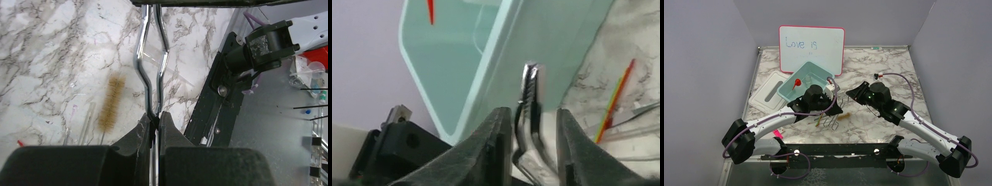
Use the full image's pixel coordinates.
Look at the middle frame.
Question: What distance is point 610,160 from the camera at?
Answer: Looks like 8.9 cm.

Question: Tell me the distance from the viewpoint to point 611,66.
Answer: Around 37.6 cm.

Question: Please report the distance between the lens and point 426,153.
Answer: Roughly 20.5 cm.

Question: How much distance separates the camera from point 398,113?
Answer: About 22.2 cm.

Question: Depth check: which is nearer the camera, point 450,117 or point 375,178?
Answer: Point 375,178, by the look of it.

